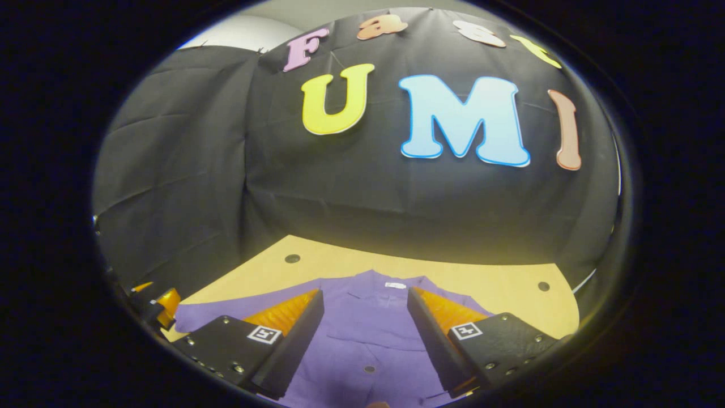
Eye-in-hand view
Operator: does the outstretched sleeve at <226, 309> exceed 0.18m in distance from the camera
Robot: yes
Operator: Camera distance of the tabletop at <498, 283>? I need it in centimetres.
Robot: Looks like 37cm.
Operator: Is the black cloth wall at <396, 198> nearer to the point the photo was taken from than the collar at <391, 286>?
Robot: no
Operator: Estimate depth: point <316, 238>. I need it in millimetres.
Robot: Estimated at 698mm.
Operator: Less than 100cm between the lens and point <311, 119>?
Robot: yes
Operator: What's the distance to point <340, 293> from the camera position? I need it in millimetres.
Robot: Close to 395mm.
